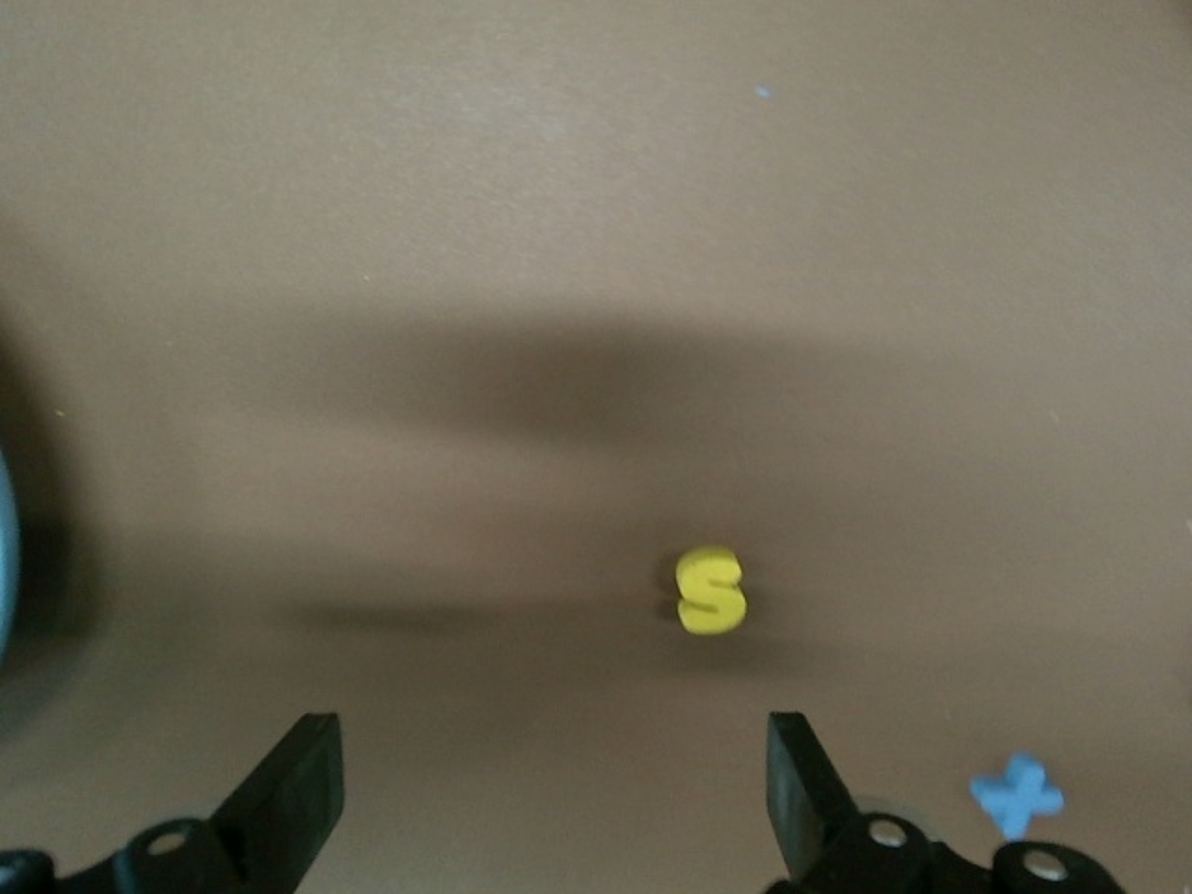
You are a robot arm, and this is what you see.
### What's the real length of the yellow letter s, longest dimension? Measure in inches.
1.0 inches

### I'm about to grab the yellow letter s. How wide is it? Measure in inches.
0.7 inches

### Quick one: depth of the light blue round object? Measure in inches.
7.1 inches

